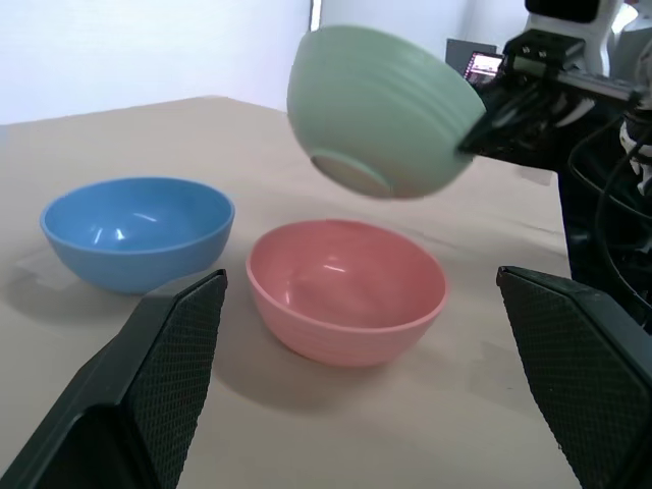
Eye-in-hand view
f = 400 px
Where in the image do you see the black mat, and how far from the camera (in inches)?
No black mat visible.
Depth reading at the surface at (x=335, y=421)?
8.4 in.
Range to the surface at (x=359, y=430)?
8.3 in.
Give the pixel coordinates of the pink bowl.
(x=346, y=288)
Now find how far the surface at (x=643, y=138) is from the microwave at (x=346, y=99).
Can't see any microwave.
